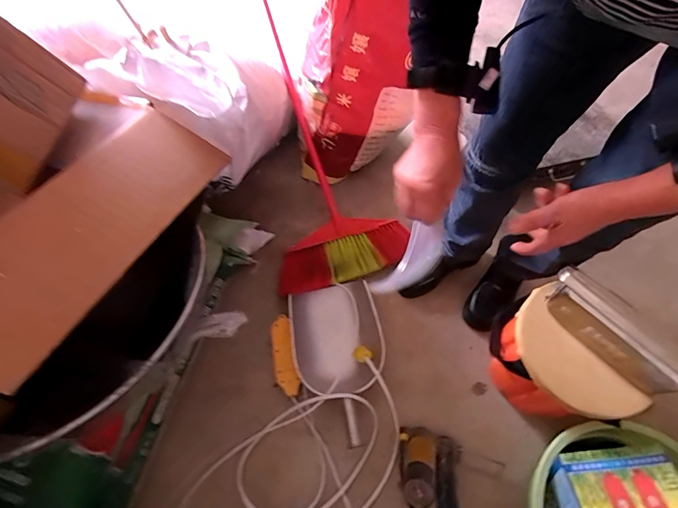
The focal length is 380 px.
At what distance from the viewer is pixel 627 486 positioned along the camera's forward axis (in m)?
0.607

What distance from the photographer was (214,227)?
2.801 ft

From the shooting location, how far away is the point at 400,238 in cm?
97.7

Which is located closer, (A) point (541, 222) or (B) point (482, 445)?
(A) point (541, 222)

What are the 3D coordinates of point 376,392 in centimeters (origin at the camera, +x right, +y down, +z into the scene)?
(8.3, 30.0, 83.1)

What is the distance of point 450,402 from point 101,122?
0.896m

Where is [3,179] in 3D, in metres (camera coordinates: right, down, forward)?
(-0.460, -0.104, 0.525)

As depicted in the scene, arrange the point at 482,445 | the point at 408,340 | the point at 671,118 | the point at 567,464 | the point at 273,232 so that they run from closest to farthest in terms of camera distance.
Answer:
the point at 671,118
the point at 567,464
the point at 482,445
the point at 408,340
the point at 273,232

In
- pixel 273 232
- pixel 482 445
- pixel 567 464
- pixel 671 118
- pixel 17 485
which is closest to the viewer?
pixel 671 118

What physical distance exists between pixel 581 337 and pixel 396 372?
1.332 feet

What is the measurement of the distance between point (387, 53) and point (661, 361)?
29.64 inches

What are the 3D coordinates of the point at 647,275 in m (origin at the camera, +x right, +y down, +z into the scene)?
(0.857, 0.058, 1.028)

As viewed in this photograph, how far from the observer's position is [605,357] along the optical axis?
0.610m

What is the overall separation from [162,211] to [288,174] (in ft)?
2.084

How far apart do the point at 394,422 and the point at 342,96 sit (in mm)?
754

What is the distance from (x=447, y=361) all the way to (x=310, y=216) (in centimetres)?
52.9

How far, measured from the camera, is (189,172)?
58.4cm

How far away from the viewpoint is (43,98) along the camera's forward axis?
557mm

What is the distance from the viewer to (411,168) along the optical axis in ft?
1.553

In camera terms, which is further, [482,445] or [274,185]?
[274,185]

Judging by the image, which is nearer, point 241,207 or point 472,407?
point 472,407

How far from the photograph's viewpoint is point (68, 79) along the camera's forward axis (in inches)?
23.34

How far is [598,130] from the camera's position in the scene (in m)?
1.068
